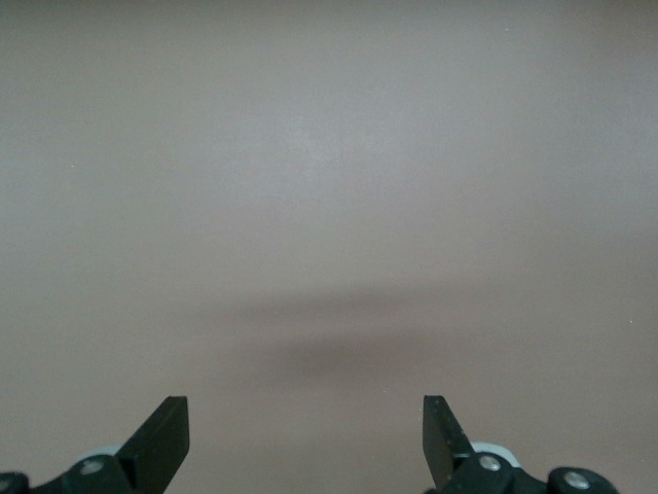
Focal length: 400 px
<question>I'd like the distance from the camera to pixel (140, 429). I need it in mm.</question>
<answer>I'd say 124mm.</answer>
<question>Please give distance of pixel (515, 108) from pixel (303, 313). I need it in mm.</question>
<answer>Around 419mm, point to point.</answer>
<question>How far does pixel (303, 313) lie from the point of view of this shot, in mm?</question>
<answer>Roughly 584mm from the viewpoint.</answer>
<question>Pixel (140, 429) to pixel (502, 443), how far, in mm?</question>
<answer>They're about 630mm apart.</answer>
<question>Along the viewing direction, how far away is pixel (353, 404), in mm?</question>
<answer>It's roughly 601mm from the lens.</answer>
